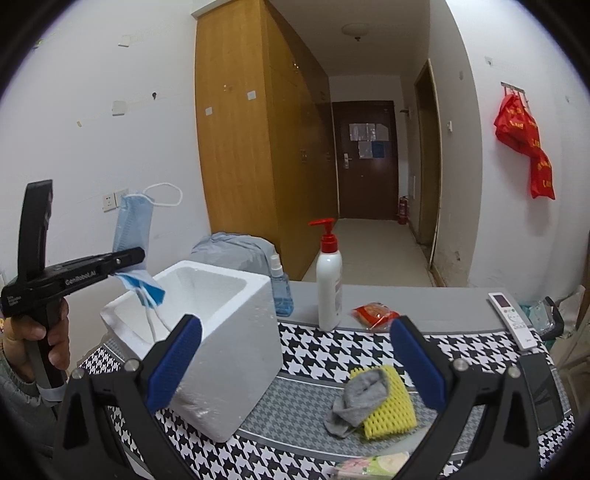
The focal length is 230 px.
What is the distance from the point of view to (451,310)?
38.2 centimetres

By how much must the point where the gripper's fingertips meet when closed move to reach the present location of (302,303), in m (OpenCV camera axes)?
(0.015, 0.078, 0.356)

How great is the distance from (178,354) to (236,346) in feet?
0.494

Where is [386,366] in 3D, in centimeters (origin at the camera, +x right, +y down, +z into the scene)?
(13.2, 16.7, 27.8)

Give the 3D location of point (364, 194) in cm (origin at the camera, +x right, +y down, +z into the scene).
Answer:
(117.7, -95.7, 362.9)

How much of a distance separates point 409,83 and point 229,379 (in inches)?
136.06

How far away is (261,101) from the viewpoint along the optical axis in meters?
1.199

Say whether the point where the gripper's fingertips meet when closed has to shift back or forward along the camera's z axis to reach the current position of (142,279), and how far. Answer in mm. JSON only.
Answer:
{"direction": "forward", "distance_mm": 38}

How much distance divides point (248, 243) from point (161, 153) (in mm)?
855

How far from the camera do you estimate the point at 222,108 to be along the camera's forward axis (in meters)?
1.290

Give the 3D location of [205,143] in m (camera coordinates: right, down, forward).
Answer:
(-0.656, -0.787, 1.432)

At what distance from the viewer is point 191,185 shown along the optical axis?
1.456m

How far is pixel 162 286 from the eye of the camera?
0.296 m

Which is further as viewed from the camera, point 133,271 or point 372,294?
point 372,294

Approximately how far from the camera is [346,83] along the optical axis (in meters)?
2.962

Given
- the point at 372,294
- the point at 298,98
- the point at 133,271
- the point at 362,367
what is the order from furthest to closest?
the point at 298,98 → the point at 372,294 → the point at 362,367 → the point at 133,271

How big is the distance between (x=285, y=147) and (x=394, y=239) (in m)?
1.971

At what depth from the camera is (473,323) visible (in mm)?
331

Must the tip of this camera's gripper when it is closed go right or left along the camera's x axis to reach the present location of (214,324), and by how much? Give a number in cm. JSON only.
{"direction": "left", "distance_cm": 7.7}

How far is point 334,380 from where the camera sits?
293mm

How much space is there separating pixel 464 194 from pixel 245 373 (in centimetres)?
157.2

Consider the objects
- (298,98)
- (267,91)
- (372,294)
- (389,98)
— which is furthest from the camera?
(389,98)

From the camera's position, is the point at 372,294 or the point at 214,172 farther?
the point at 214,172

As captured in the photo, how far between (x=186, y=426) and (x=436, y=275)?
2.102 metres

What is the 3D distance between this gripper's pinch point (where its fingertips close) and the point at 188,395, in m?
0.136

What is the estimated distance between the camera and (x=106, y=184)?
825 mm

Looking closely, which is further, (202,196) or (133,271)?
(202,196)
